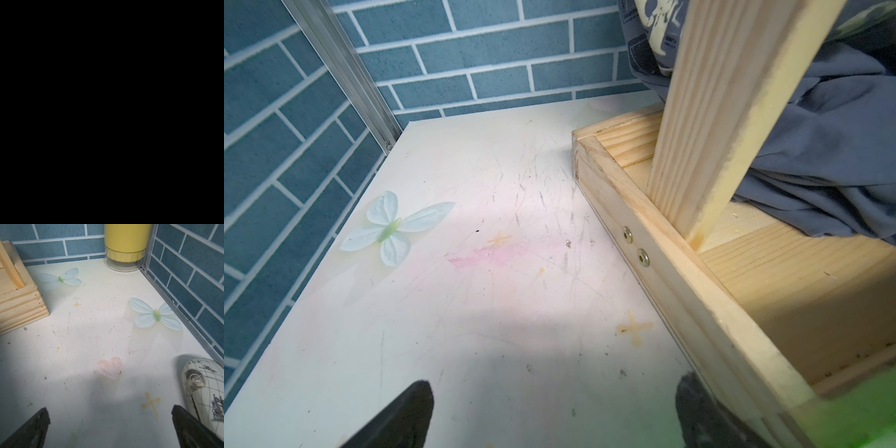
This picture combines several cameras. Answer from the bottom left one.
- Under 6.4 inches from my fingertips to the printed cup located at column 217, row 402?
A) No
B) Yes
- B) Yes
